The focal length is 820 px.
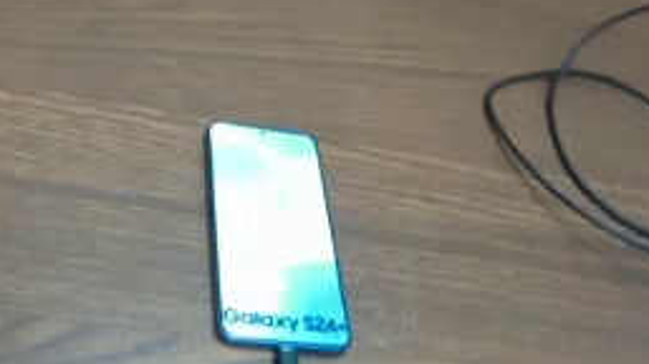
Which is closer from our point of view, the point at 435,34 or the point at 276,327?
the point at 276,327

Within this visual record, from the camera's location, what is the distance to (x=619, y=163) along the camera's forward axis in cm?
67.8

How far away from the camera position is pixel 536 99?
695mm

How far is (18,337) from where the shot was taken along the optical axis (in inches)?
15.43

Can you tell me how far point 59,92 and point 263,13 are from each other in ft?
0.639

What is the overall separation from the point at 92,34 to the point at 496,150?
1.001 feet

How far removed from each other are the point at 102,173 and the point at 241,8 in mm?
212

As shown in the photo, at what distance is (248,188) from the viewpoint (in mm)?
502

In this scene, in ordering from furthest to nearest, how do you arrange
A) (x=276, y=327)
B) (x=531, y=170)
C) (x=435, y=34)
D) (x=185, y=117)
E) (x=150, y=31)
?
(x=435, y=34), (x=531, y=170), (x=150, y=31), (x=185, y=117), (x=276, y=327)

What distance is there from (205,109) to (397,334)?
18.9 cm

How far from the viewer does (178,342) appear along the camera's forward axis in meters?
0.427

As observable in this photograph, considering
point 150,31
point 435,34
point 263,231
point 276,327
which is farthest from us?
point 435,34

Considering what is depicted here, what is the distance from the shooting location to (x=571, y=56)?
0.756 meters

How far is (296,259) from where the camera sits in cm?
48.1

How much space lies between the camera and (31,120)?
1.582 ft

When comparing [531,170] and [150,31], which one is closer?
[150,31]

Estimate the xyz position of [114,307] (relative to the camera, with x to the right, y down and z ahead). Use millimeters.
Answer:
(-111, 66, 425)

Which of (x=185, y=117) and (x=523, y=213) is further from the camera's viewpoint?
(x=523, y=213)

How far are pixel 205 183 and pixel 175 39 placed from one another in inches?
5.24

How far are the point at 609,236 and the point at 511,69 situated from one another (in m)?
0.167

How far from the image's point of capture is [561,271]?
57.4 centimetres

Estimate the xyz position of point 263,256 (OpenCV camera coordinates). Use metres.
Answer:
(-0.036, 0.042, 0.473)

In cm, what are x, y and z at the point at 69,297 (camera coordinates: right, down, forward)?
(-13.4, 6.0, 41.7)
